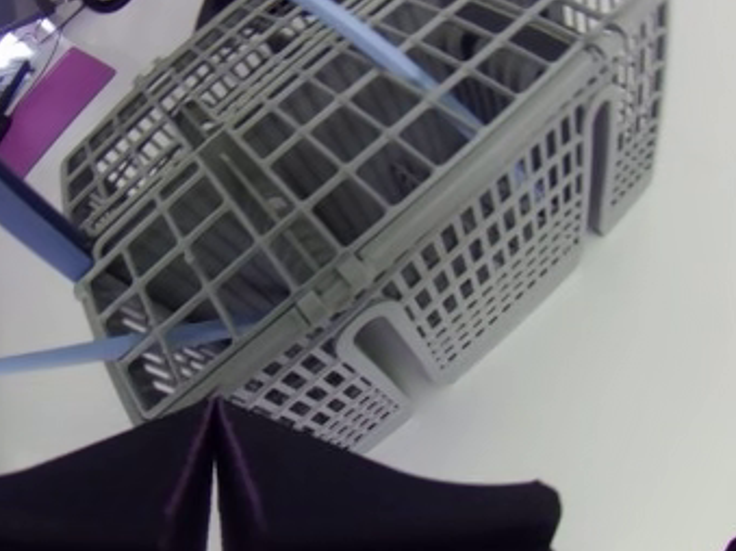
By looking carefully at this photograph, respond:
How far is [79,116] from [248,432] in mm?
543

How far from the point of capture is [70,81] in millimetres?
535

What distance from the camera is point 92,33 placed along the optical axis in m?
0.599

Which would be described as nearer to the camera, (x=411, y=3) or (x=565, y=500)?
(x=411, y=3)

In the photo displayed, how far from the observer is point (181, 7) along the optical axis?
501 millimetres

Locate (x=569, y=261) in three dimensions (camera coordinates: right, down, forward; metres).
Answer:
(0.089, -0.006, 0.202)

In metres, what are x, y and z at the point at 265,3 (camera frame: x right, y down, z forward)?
(-0.034, -0.109, 0.174)

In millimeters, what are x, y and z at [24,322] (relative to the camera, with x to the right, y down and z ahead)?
(-279, 40, 335)

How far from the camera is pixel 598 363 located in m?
0.190

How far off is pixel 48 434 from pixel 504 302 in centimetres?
29.3

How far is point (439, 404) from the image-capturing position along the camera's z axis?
20.6 cm

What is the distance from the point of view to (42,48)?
0.695m

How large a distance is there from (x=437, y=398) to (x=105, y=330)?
13.9 cm

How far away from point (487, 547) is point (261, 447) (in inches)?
1.45

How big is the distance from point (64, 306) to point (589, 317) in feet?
1.147

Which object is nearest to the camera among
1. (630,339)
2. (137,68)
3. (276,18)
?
(276,18)

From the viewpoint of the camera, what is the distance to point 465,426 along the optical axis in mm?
198

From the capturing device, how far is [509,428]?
19.2 cm

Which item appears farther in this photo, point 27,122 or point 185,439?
point 27,122

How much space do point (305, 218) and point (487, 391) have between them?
123mm

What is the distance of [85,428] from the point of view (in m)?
0.262

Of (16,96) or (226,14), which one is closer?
(226,14)

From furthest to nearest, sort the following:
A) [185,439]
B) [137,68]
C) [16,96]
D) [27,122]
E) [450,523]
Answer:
[16,96] → [27,122] → [137,68] → [185,439] → [450,523]
